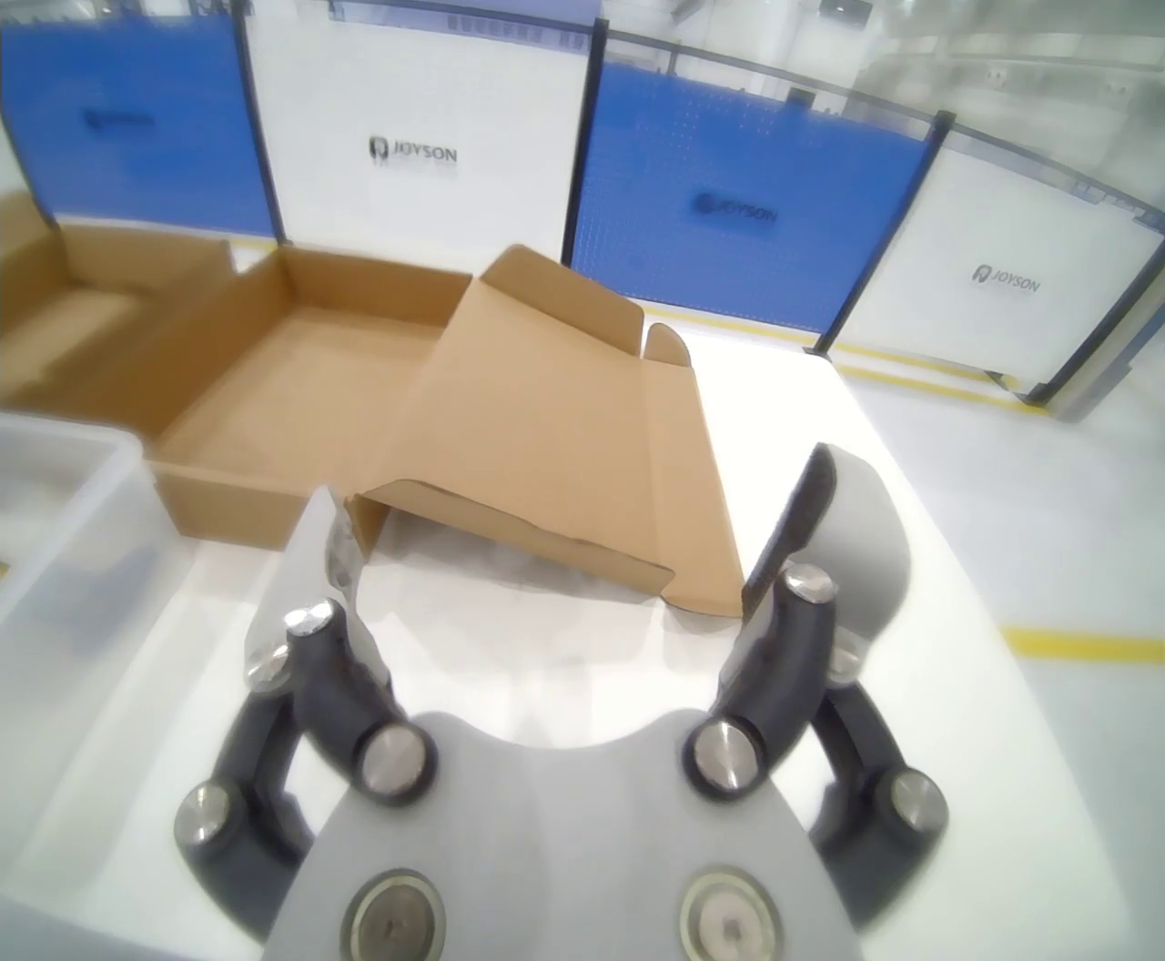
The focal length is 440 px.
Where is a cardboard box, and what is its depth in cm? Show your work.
Location: (503, 405)
Endpoints: (121, 356), (709, 444)
Apparent size = √((709 − 121)² + (444 − 356)²) = 595 px
Physical size ≈ 48.8 cm
Depth = focal length × physical size / apparent size = 440 × 48.8 / 595 = 36.1 cm
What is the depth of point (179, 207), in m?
2.15
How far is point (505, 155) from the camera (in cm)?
194.2
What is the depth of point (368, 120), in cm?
186.4
